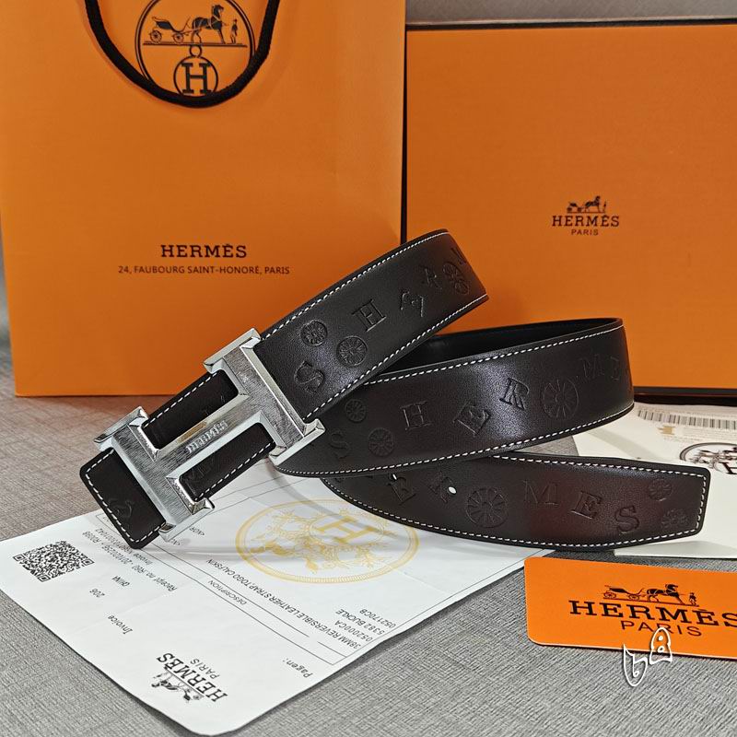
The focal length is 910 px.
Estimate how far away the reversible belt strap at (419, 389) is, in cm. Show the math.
Edges: (79, 471), (707, 471)
Physical size ≈ 27.3 cm
Size in the image = 707 - 79 = 628 px
Distance = focal length · physical size / size in the image = 910 · 27.3 / 628 = 39.6 cm
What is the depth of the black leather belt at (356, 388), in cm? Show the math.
Edges: (79, 475), (708, 475)
Physical size ≈ 27.3 cm
Size in the image = 708 - 79 = 629 px
Distance = focal length · physical size / size in the image = 910 · 27.3 / 629 = 39.5 cm
